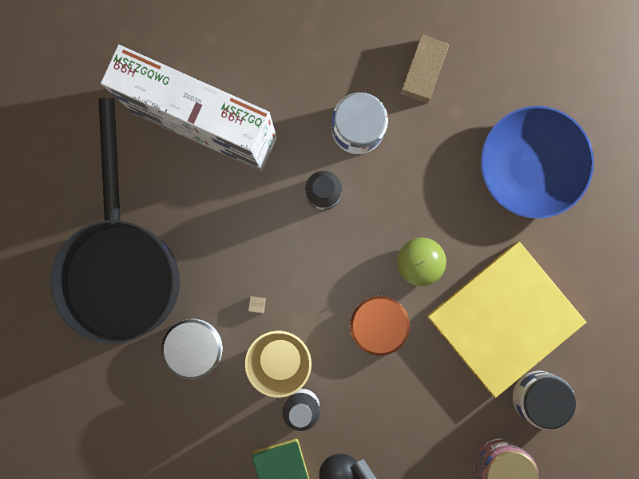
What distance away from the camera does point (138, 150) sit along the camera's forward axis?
72.54 inches

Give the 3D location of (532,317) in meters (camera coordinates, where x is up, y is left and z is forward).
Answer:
(-0.110, -0.302, 1.802)

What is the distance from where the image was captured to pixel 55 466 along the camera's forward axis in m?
1.83

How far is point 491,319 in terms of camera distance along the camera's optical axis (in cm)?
180.1

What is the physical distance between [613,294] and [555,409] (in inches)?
8.29

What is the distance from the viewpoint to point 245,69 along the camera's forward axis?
6.058ft

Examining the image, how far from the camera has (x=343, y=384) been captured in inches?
72.10

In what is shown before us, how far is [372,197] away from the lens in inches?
72.46

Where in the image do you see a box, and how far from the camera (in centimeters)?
(424, 69), 180.1 centimeters

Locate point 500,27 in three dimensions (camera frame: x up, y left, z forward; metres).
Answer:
(0.309, -0.263, 1.849)

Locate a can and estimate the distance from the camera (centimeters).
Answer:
(379, 325), 179.9 centimeters

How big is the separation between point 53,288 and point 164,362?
0.19 metres

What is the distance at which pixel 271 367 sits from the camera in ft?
6.00

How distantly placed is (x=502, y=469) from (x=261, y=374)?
1.191 ft

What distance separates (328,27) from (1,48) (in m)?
0.48

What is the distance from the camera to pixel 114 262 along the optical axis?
183.3 centimetres
